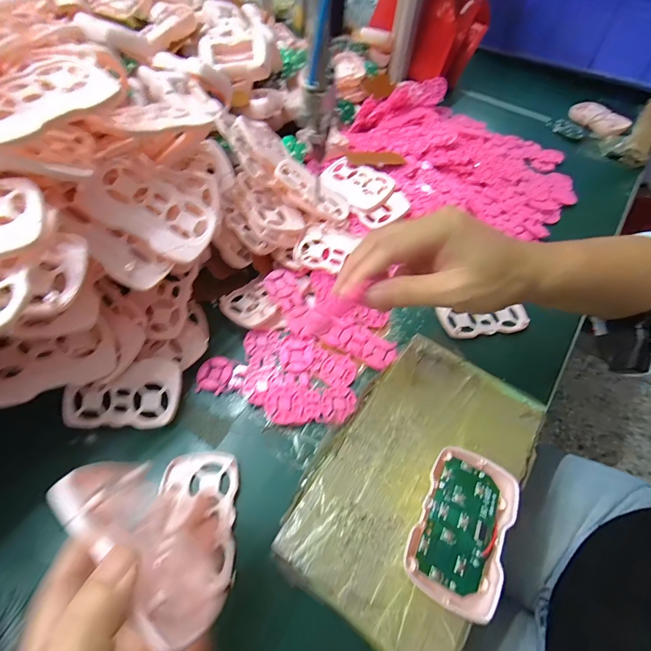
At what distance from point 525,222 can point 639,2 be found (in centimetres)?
49.2

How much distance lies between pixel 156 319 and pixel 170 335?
0.064 ft

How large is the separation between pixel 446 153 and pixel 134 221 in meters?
0.400

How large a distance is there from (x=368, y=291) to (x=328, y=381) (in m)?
0.114

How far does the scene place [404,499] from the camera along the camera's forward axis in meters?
0.238

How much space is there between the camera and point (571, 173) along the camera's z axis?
56.8 cm

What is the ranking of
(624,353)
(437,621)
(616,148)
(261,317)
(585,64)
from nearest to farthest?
1. (437,621)
2. (624,353)
3. (261,317)
4. (616,148)
5. (585,64)

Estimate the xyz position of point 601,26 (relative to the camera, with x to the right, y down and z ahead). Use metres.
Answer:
(0.497, -0.538, 0.623)

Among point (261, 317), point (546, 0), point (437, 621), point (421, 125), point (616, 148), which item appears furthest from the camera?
point (546, 0)

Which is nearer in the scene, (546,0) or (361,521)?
(361,521)

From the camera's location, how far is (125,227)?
247mm

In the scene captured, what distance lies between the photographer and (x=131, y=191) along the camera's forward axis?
0.857 feet

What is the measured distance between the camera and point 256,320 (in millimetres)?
329

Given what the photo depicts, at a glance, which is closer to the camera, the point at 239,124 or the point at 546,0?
the point at 239,124

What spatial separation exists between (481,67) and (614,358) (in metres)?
0.647

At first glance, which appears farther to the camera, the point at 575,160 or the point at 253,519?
the point at 575,160

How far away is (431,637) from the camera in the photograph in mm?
200

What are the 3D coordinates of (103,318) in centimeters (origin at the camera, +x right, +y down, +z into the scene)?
(-18.2, -0.6, 28.4)

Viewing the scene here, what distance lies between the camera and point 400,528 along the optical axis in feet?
0.750

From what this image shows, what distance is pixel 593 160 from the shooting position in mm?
549

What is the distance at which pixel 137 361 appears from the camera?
29.4 cm

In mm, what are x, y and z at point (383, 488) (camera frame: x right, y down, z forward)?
(41, 114, 242)
